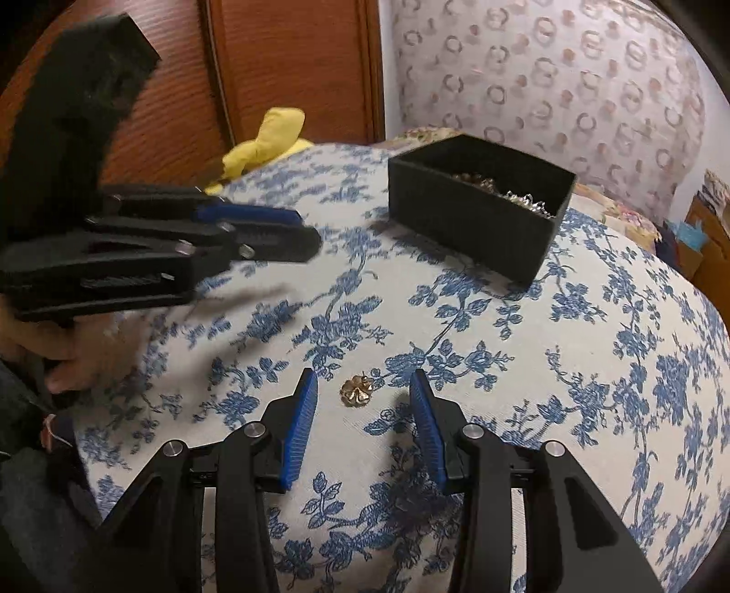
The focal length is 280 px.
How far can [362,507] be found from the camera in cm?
9.8

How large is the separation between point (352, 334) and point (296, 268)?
0.073 m

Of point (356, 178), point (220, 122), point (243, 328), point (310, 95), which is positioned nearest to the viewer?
point (243, 328)

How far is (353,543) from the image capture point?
8.7cm

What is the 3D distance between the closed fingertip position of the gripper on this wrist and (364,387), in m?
0.008

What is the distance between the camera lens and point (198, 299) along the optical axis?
18.9 centimetres

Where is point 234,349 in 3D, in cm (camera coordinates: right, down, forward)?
(-7.9, 2.5, 15.7)

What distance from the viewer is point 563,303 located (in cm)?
16.0

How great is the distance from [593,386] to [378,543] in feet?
0.466

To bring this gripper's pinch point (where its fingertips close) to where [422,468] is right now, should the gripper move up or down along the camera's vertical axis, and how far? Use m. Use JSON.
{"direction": "down", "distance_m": 0.034}

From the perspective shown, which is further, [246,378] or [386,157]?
[386,157]

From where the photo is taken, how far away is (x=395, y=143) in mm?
1086

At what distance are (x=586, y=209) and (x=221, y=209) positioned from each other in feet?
3.908

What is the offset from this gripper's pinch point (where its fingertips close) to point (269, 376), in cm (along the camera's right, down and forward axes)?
(-5.2, 0.1, 1.5)

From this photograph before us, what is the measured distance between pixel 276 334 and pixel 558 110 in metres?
2.078

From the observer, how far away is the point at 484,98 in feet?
4.607

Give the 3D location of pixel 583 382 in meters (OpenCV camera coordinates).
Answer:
(0.127, 0.043, 0.122)

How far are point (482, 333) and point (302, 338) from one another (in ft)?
0.340

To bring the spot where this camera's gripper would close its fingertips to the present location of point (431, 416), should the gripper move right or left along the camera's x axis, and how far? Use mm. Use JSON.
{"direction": "right", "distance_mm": 22}

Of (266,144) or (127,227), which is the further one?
(266,144)

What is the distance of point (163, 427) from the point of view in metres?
0.123

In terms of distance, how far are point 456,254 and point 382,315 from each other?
79 mm

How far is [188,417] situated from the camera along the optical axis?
5.04 inches

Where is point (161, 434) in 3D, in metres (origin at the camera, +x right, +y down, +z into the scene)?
(-0.117, 0.073, 0.120)

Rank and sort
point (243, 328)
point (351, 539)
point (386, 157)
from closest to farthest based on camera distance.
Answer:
point (351, 539) < point (243, 328) < point (386, 157)

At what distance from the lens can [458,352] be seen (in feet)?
0.477

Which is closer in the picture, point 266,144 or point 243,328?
point 243,328
